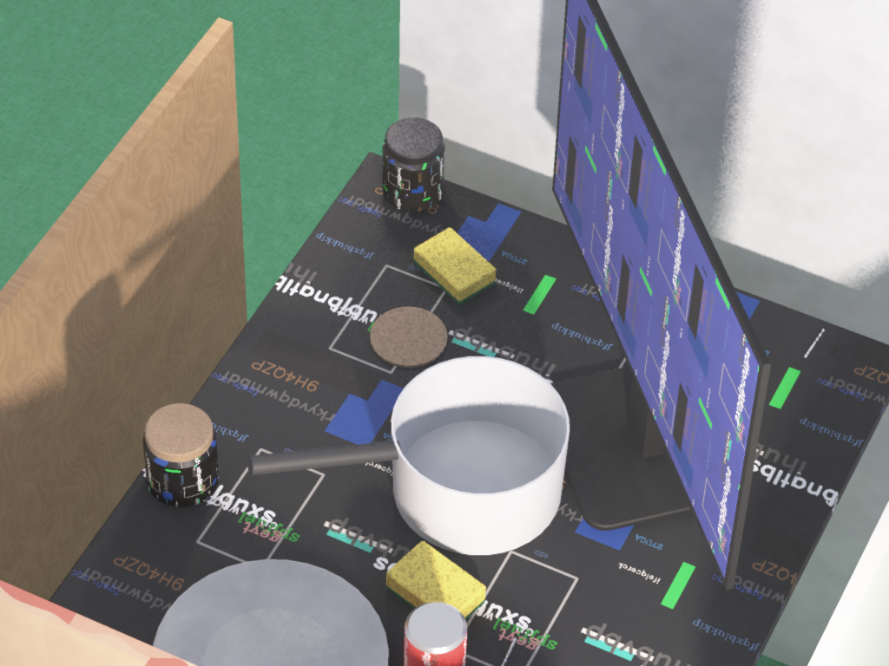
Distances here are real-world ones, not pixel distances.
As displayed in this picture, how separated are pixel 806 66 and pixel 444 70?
513mm

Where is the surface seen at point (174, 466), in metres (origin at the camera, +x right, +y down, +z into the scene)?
(-0.302, 0.149, 3.197)

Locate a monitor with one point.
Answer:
[657,312]

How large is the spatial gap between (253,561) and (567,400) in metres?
0.434

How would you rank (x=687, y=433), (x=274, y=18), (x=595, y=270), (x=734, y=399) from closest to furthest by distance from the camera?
1. (x=734, y=399)
2. (x=687, y=433)
3. (x=595, y=270)
4. (x=274, y=18)

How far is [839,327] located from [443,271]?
1.585ft

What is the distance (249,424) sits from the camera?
3339 millimetres

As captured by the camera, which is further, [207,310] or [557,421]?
[207,310]

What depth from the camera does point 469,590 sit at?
10.351ft

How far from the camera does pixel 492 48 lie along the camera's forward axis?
11.644 feet

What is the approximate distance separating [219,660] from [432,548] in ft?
0.886

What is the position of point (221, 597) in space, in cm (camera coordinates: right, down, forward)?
(-24.7, 29.4, 316.4)

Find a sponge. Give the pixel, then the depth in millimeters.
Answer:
[454, 265], 3470 millimeters

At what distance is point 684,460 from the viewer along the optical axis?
10.163 ft

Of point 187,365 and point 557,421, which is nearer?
point 557,421

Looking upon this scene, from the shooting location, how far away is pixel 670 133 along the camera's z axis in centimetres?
351.0

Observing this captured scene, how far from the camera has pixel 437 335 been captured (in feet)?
11.248

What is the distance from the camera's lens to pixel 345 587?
316.7 cm

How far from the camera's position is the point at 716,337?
288.8 centimetres
